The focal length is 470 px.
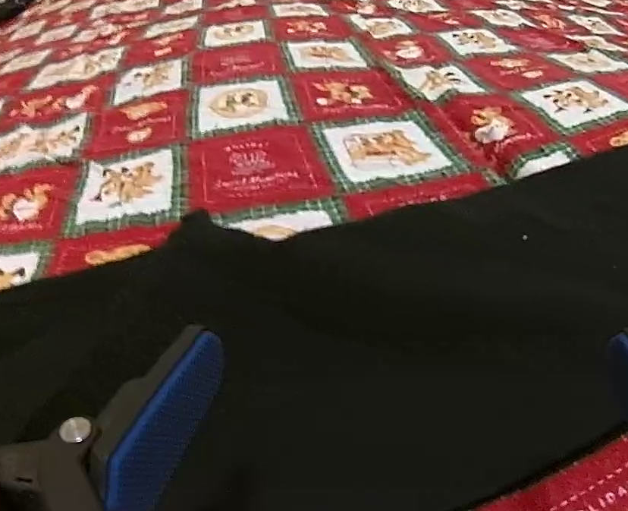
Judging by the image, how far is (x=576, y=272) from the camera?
203 millimetres

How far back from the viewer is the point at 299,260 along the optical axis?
0.727ft

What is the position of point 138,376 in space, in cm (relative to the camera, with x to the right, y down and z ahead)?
(-7.8, 5.3, 18.8)

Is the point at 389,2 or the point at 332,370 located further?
the point at 389,2

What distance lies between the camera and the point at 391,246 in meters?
0.22

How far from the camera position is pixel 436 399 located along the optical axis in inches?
6.82

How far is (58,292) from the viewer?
0.22 m

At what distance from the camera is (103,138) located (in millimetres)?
361

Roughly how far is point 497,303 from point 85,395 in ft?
0.63

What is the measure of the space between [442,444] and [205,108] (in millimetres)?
322

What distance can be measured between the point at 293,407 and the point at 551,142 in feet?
0.83

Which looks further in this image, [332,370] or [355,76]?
[355,76]

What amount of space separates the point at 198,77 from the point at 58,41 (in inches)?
16.11

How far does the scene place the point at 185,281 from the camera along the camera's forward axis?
0.711ft

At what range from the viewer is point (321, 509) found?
5.85 inches

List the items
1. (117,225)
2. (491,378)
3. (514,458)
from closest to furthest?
(514,458) → (491,378) → (117,225)

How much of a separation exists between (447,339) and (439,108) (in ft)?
0.74

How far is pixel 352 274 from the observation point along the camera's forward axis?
0.22m

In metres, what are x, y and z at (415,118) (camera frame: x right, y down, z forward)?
(0.079, -0.109, 0.352)

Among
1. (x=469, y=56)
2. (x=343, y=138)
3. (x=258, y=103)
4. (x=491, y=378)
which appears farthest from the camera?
(x=469, y=56)

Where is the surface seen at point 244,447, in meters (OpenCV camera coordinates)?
(-0.029, 0.073, 0.167)

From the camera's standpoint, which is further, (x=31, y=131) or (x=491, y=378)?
(x=31, y=131)

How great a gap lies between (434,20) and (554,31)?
174mm
